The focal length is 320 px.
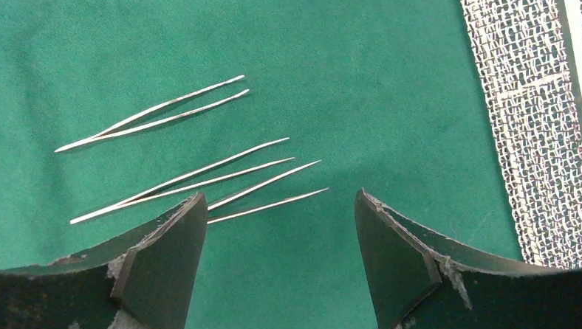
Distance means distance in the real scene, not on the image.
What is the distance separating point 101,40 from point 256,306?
168 mm

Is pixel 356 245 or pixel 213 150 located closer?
pixel 213 150

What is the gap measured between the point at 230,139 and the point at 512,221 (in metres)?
0.204

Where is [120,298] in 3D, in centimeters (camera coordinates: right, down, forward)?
(-3.8, 2.9, 6.9)

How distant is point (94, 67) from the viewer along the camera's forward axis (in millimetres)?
158

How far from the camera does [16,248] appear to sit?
0.509 ft

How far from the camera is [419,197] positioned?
209mm

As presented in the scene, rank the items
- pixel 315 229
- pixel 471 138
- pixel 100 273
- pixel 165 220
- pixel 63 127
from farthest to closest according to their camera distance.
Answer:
pixel 471 138
pixel 315 229
pixel 63 127
pixel 165 220
pixel 100 273

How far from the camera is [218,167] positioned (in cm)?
17.7

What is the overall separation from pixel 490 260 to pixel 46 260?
193mm

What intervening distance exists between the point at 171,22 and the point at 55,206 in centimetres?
11.2

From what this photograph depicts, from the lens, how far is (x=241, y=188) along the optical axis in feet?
0.593

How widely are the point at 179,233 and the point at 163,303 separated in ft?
0.073

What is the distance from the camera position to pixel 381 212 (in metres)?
0.115

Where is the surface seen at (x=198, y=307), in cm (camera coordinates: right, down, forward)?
(-5.3, 8.2, 18.0)

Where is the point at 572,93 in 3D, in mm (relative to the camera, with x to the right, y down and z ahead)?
(201, -51, 231)

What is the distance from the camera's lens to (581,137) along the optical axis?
23.6 cm

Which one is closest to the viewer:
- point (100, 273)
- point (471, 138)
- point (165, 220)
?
point (100, 273)

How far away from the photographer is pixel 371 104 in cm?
19.5

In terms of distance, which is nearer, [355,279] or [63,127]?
[63,127]

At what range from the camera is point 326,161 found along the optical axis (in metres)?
0.191

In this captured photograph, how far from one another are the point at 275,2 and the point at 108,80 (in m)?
0.099

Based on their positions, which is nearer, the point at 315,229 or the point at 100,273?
the point at 100,273
